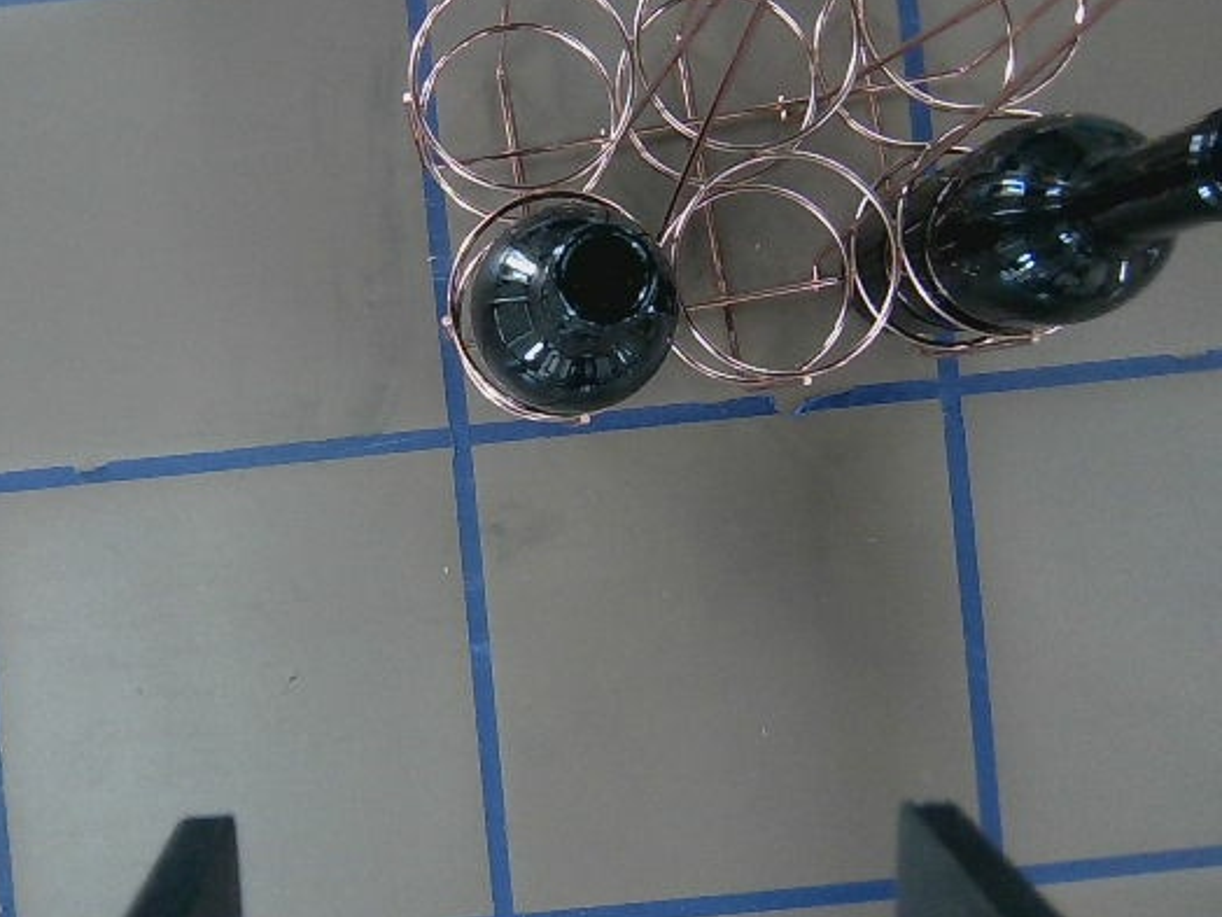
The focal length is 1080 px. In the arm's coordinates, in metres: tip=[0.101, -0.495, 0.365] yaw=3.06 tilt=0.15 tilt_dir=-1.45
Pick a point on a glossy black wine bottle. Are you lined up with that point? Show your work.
Glossy black wine bottle: pixel (572, 304)
Where the gripper would land: (533, 595)
Gap right in the picture ~ 0.008 m
Gap up in the picture ~ 0.098 m
Picture right, in the arm's axes = (cos(yaw), sin(yaw)) = (cos(3.06), sin(3.06)) = (-0.997, 0.082)
Picture up, in the arm's axes = (-sin(yaw), cos(yaw)) = (-0.082, -0.997)
Move = gap right * picture right + gap up * picture up = 0.008 * (-0.997, 0.082) + 0.098 * (-0.082, -0.997) = (-0.016, -0.097) m
Goal = tip + move = (0.101, -0.495) + (-0.016, -0.097) = (0.085, -0.592) m
Distance to move = sqrt((-0.016)**2 + (-0.097)**2) = 0.098 m
Lined up (within 0.02 m)? 0.098 >= 0.02, so no
